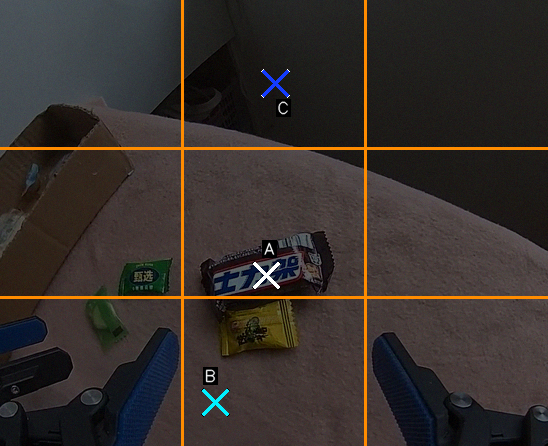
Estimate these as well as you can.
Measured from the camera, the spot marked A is 174 mm away.
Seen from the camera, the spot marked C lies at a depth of 746 mm.
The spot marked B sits 159 mm from the camera.
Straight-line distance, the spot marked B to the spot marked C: 748 mm.
